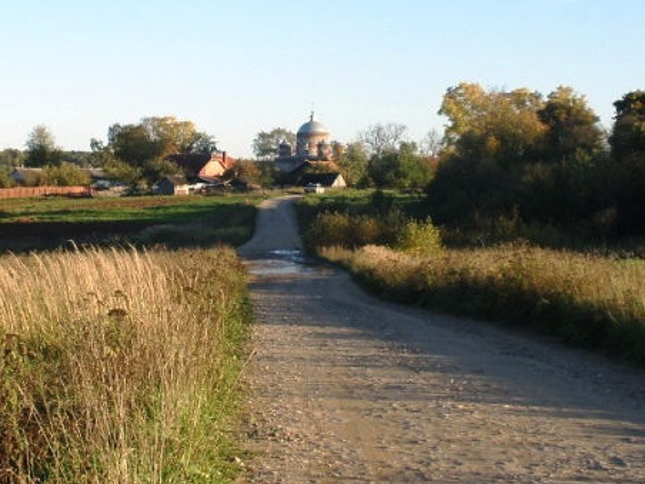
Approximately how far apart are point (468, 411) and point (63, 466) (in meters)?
6.27

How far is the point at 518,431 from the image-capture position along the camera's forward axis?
10.6 m

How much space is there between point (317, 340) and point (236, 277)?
742 centimetres

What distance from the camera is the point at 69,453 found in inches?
252

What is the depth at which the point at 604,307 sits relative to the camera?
17999 millimetres

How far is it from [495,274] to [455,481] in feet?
53.0

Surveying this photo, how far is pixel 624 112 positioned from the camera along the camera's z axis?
78.9 m

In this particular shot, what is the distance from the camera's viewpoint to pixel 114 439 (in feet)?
23.4

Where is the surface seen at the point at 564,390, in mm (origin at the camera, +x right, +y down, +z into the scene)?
(2942, 1810, 13404)

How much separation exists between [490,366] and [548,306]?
17.1 feet

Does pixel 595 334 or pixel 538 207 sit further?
pixel 538 207

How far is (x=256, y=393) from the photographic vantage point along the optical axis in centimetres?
1326

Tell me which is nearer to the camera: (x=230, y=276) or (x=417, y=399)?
(x=417, y=399)

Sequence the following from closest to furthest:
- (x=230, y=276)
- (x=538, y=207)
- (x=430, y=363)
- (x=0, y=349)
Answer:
(x=0, y=349) < (x=430, y=363) < (x=230, y=276) < (x=538, y=207)

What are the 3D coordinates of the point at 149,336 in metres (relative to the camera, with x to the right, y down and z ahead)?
(-1.60, 0.87, 10.05)

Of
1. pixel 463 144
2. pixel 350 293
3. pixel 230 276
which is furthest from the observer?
pixel 463 144

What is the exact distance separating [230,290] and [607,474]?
1483cm

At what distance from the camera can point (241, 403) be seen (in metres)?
12.4

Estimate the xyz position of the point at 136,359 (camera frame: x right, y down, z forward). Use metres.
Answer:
(-1.56, 0.98, 9.11)

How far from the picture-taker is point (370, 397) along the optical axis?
12.9 m

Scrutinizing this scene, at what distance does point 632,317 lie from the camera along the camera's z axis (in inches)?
657

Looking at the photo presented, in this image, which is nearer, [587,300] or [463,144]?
[587,300]

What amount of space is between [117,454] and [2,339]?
10.9 ft
